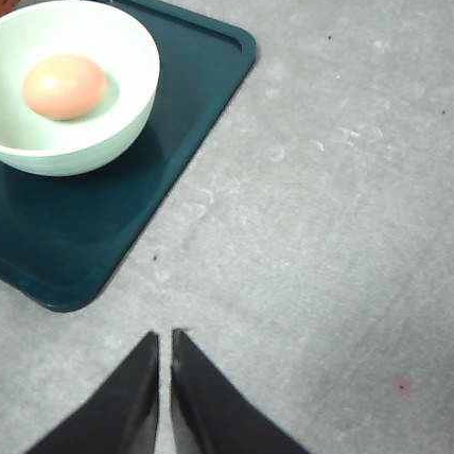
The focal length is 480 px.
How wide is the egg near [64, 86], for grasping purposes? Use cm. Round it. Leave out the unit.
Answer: 6
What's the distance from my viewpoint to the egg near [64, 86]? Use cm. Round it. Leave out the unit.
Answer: 33
